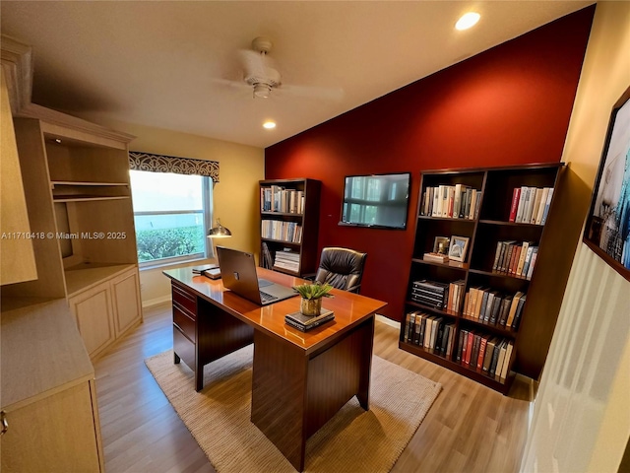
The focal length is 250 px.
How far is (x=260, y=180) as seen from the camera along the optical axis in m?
3.97

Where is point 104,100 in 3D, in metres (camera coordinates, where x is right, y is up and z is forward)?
(-1.89, 1.23, 2.27)

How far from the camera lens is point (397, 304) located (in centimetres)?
290

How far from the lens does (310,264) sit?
141 inches

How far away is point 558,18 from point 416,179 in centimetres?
145

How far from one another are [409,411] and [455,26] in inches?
108

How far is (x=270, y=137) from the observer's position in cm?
363

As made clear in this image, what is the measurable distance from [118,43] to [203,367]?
2320mm

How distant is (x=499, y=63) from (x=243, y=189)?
3.30 m

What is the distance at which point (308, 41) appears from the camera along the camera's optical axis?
1789 mm

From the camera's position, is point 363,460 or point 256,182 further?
point 256,182

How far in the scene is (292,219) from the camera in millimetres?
3766

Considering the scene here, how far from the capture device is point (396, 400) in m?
1.89

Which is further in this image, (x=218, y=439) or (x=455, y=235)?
(x=455, y=235)

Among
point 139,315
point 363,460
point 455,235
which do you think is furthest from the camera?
point 139,315

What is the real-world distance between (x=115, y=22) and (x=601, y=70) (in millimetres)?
2760

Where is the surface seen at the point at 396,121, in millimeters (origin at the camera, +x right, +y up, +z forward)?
(875, 1236, 2717)

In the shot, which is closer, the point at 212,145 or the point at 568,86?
the point at 568,86

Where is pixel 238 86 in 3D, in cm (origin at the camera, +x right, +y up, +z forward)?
(-69, 135, 227)

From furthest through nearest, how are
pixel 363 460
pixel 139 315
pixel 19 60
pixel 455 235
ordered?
pixel 139 315
pixel 455 235
pixel 363 460
pixel 19 60

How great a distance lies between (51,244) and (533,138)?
3.75m

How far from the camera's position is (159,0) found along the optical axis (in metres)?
1.37

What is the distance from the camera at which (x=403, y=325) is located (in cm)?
251
